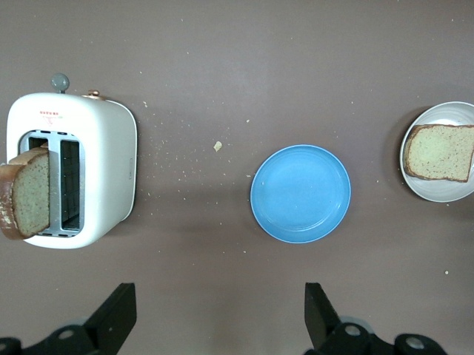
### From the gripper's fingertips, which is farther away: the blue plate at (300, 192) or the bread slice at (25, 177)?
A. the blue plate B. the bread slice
A.

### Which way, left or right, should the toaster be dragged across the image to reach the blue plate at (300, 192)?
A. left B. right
B.

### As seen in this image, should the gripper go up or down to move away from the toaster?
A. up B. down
B.

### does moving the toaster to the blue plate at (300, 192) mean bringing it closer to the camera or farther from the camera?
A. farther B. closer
A.

